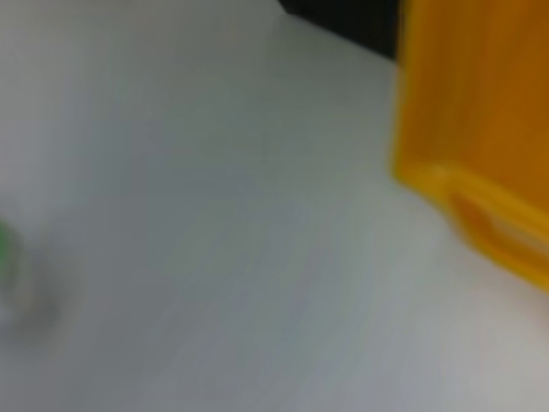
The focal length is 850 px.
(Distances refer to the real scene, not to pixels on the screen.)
Between the point at (480, 58) and the point at (187, 85), the distance is 134 mm.
Between the point at (300, 92) and the point at (430, 88), the distance is 103 mm.
Between the point at (169, 374) and the point at (154, 398), the distance is 8 mm.
Relative to the camera, the point at (300, 92) sits at a depth of 270 mm.
Comparing how far the point at (488, 343) and the point at (480, 58) are from the camera, the farther is the point at (488, 343).
The distance from the camera to the point at (187, 85) is 283 mm.
As far as I can tell, the point at (430, 88) is 171 mm from the camera.
